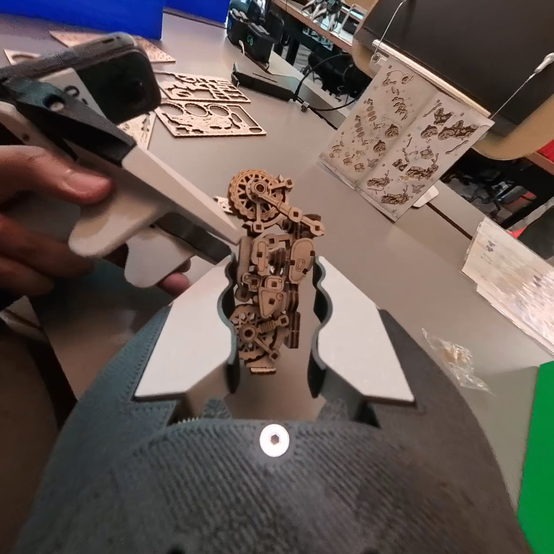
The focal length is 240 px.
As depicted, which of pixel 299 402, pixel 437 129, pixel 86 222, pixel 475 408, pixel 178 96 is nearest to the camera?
pixel 86 222

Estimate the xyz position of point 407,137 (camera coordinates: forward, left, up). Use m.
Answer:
(0.363, -0.200, 0.213)

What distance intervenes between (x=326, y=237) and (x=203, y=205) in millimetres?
219

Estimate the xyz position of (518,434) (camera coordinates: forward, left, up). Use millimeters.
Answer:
(229, -233, -153)

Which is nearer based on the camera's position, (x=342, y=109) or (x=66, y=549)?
(x=66, y=549)

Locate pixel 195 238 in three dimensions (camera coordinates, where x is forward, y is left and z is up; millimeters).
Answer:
(170, 59, 28)

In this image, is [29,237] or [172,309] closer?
[172,309]

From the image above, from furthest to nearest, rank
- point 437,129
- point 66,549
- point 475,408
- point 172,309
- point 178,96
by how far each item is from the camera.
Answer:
1. point 178,96
2. point 437,129
3. point 475,408
4. point 172,309
5. point 66,549

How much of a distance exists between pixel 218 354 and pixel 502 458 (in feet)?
0.955

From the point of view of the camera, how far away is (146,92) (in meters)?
0.182

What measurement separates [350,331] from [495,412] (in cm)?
27.3

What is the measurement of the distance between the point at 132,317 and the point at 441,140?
44.5 cm

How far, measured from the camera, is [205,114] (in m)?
0.384

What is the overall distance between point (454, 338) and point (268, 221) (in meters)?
0.273

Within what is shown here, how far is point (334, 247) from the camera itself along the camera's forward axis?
30.2 centimetres

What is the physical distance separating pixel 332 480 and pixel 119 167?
0.458ft

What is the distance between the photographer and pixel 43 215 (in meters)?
0.132

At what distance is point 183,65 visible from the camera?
0.464 metres

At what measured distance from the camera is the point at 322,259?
12.6 centimetres

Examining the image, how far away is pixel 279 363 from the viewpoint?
19.3cm

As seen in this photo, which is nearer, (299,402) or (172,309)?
(172,309)

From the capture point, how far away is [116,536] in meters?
0.038

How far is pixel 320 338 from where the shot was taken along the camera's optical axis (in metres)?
0.078
